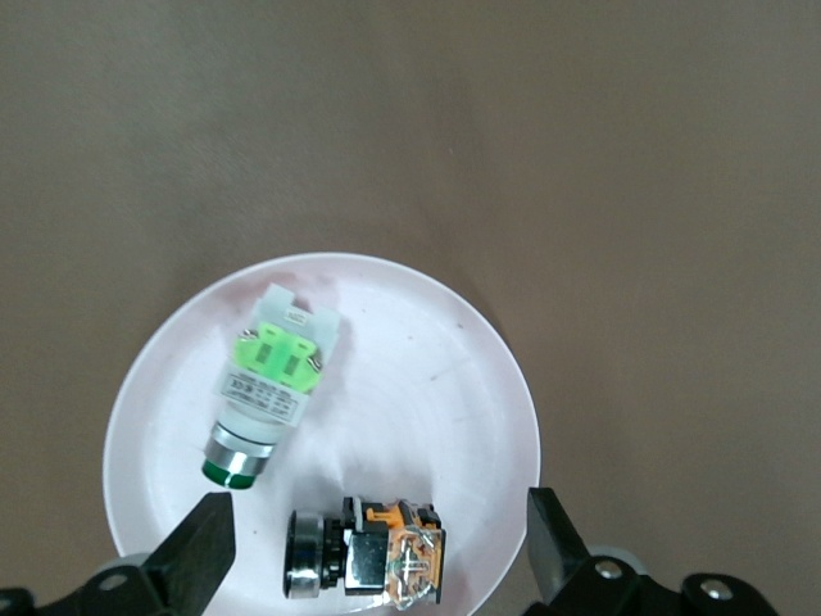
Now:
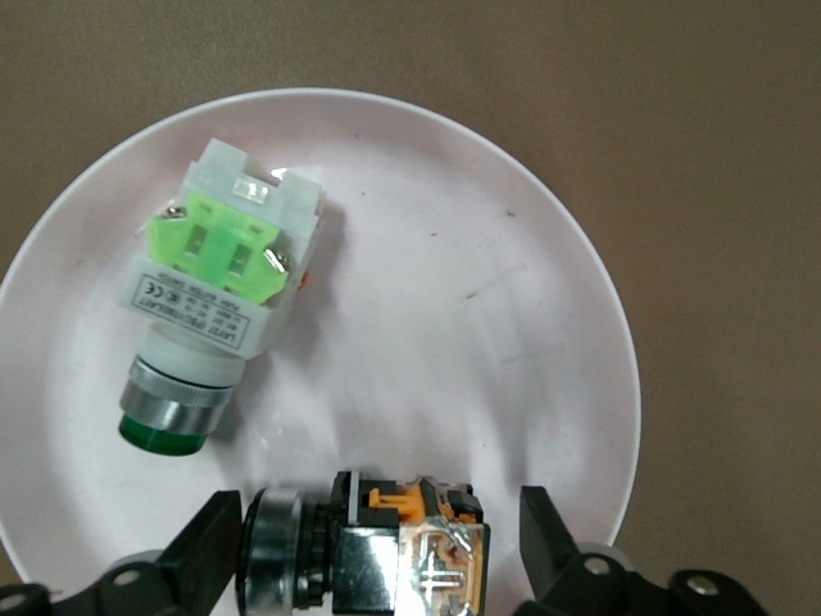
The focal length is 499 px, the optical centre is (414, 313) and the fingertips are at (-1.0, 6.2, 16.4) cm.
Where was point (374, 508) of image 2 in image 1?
[370, 521]
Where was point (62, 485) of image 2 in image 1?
[148, 510]
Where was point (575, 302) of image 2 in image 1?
[500, 384]
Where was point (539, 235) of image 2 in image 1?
[478, 341]
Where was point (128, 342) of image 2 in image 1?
[199, 409]
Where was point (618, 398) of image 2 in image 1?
[528, 446]
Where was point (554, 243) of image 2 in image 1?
[487, 347]
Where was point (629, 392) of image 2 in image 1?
[533, 443]
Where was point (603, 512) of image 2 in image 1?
[518, 521]
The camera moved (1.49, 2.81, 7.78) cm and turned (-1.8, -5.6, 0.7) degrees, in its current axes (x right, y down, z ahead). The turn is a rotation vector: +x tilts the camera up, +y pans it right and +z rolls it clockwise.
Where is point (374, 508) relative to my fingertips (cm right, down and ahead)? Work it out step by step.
Match in image 1: (370, 521)
Lens distortion: small
Without the rotation = (370, 521) rotated by (1.8, 5.6, -0.7) degrees = (422, 502)
Disparity in x = 422 - 374 = 48 px
Pixels from centre = 422 - 414 = 8 px
Depth = (focal length × move right - pixels from centre × move ahead) / disparity = (499 × 1.49 - 8 × 7.78) / 48 = (743.51 - 62.24) / 48 = 681.27 / 48 = 14.2 cm
Right of the camera = (x - centre x) × depth / focal length = (374 - 414) × 14.2 / 499 = -1.1 cm
Down from the camera = (y - centre y) × depth / focal length = (508 - 313) × 14.2 / 499 = 5.5 cm
Offset = (right, down, depth) - fingertips = (-1.1, 5.5, 14.2) - (-1.0, 6.2, 16.4) = (-0.1, -0.7, -2.2) cm
If I closed now, would that point be between the fingertips? yes
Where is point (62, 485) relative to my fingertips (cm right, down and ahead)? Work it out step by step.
Match in image 1: (148, 510)
Lens distortion: small
Without the rotation = (148, 510) rotated by (1.8, 5.6, -0.7) degrees = (212, 487)
Disparity in x = 212 - 62 = 150 px
Pixels from centre = 212 - 414 = -202 px
Depth = (focal length × move right - pixels from centre × move ahead) / disparity = (499 × 1.49 - (-202) × 7.78) / 150 = (743.51 - (-1571.56)) / 150 = 2315.07 / 150 = 15.4 cm
Right of the camera ≈ -11.0 cm
Down from the camera ≈ 5.4 cm
Offset = (right, down, depth) - fingertips = (-11.0, 5.4, 15.4) - (-1.0, 6.2, 16.4) = (-10.0, -0.8, -1.0) cm
If I closed now, would that point be between the fingertips? no
